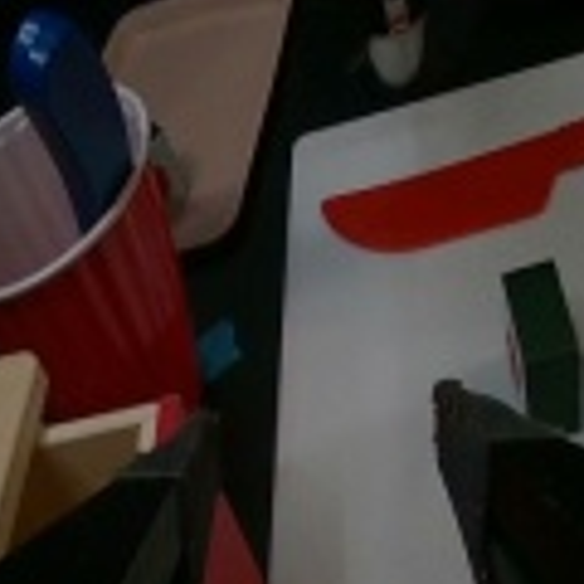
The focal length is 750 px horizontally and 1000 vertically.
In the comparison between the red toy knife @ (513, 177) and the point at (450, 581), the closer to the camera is the point at (450, 581).
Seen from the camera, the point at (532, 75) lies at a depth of 38.3cm.
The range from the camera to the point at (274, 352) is 34.1cm.
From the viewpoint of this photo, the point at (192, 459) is 12.3cm away.
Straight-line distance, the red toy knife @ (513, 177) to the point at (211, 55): 23.8cm.
